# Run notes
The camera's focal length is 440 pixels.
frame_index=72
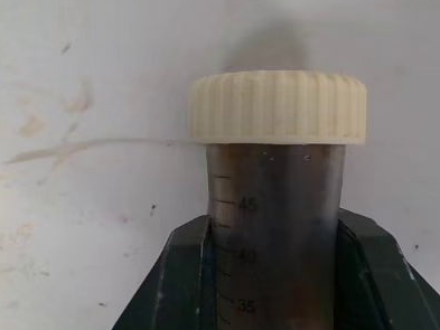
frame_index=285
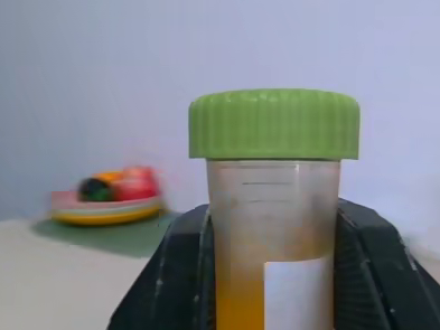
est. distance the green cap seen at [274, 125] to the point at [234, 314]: 3.7 centimeters.
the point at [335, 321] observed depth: 8.8 centimeters.
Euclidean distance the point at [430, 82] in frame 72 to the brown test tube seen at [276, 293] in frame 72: 6.0 centimeters.
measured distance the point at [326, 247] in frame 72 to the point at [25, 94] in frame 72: 7.9 centimeters.
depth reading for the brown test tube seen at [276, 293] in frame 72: 7.9 centimeters.
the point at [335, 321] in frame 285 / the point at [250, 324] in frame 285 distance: 1.8 centimeters.
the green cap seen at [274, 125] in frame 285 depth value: 7.8 centimeters.
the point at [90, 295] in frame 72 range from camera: 11.0 centimeters.
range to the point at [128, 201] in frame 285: 72.5 centimeters.
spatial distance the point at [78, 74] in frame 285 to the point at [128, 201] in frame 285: 30.4 centimeters.
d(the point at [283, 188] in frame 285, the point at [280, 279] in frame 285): 1.7 centimeters.
